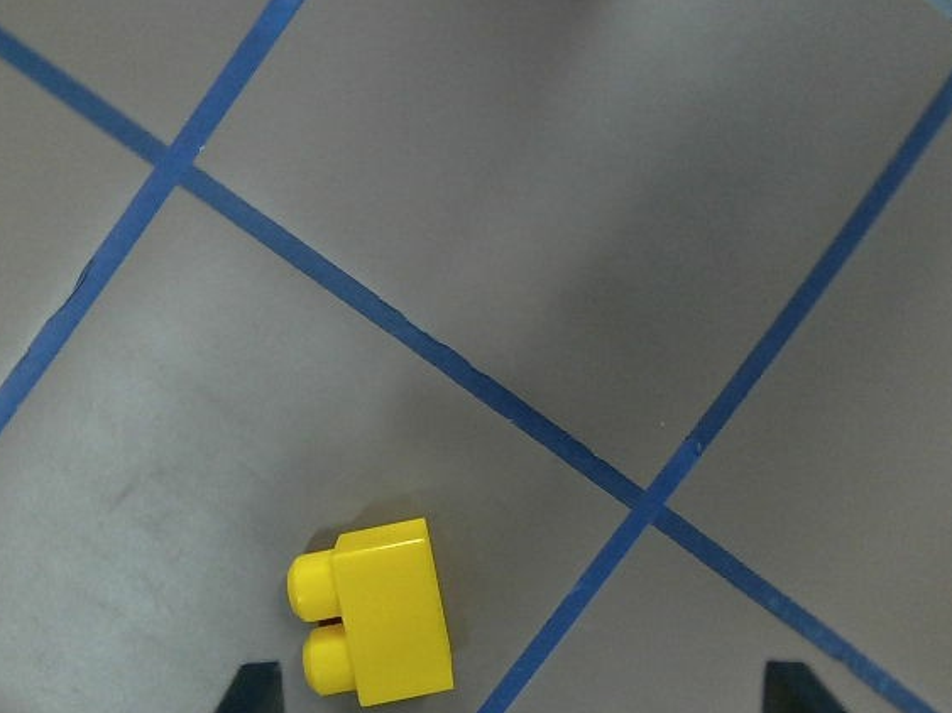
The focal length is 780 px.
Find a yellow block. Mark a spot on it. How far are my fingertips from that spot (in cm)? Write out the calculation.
Where the fingertips would meet: pixel (528, 672), depth ≈ 16.0 cm
Yellow block: pixel (389, 654), depth ≈ 30.3 cm
Forward = object depth - fingertip depth = 30.3 - 16.0 = 14.3 cm
Right of the fingertips ≈ -4.3 cm
Down from the fingertips ≈ 4.4 cm
Distance = √(forward² + right² + down²) = √(14.3² + (-4.3)² + 4.4²) = 15.6 cm
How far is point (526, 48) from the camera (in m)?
0.313
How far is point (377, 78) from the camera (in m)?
0.310
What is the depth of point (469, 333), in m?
0.324
